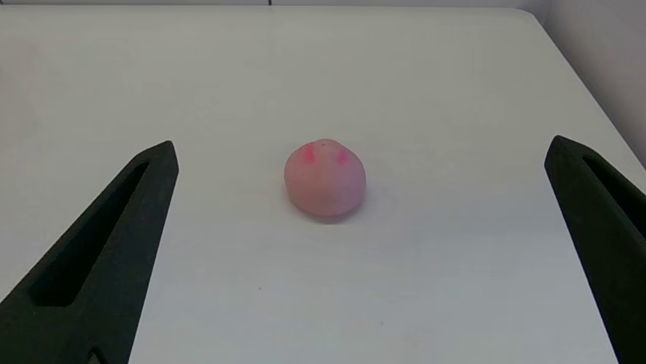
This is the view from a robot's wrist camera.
1. depth from camera for point column 310, row 300
I need it in millimetres.
approximately 312 millimetres
2. At what distance from the camera does point column 287, row 350 appear (millimetres)?
approximately 286 millimetres
3. How far does point column 584, row 122 lie from the point of view of this shot (millimetres)?
approximately 462 millimetres
4. Which is farther from the spot the photo was taken from, point column 123, row 46 or point column 641, row 166?
point column 123, row 46
